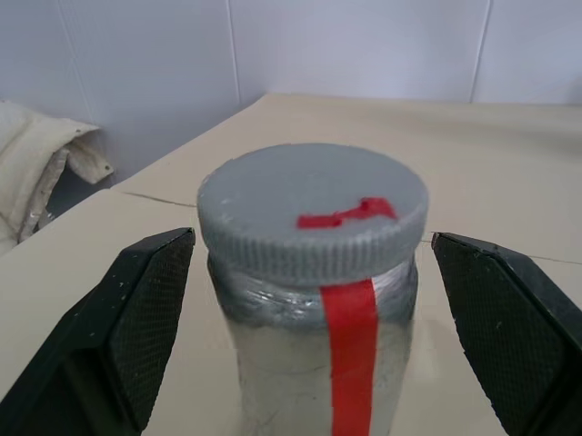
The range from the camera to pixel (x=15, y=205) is 63 cm.
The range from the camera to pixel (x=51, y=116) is 72 cm.
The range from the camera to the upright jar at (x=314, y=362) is 7 cm.
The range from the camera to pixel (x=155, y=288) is 7 cm.
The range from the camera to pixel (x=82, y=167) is 69 cm.
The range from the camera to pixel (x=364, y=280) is 7 cm.
